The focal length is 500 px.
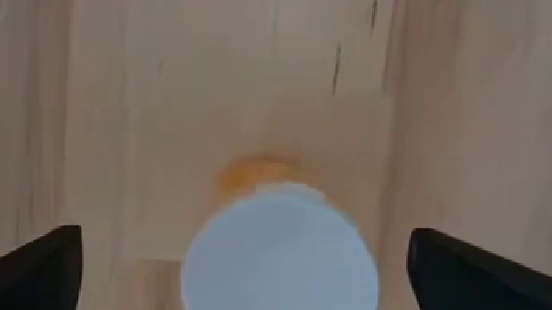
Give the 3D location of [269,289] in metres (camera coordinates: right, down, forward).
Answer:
(-0.002, 0.030, 0.112)

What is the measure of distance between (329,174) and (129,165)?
0.07 metres

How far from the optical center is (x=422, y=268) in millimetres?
107

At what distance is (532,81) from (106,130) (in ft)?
0.49

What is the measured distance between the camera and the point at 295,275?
0.367 feet

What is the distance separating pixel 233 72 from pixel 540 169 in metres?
0.12

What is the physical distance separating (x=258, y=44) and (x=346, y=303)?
0.10m

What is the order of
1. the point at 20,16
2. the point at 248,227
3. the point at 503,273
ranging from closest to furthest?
the point at 503,273 < the point at 248,227 < the point at 20,16

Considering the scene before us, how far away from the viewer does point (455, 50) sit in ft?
0.59

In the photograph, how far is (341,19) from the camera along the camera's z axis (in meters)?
0.17

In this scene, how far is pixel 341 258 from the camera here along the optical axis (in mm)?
112

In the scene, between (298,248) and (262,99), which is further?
(262,99)

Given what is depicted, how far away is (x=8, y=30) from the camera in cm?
16.3

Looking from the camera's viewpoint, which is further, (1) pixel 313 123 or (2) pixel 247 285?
(1) pixel 313 123

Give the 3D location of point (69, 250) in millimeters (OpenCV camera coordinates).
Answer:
(-39, 18, 91)

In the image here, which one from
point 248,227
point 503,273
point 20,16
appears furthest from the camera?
point 20,16

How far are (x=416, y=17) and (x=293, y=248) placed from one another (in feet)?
0.34

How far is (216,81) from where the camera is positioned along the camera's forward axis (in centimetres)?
17.4

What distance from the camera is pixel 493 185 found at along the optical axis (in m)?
0.19

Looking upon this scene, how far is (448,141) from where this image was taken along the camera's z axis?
0.19m

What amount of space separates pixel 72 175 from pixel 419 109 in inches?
4.93

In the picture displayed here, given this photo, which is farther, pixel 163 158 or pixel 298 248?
pixel 163 158

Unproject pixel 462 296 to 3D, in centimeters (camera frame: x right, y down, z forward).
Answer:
(3.3, 2.5, 9.3)
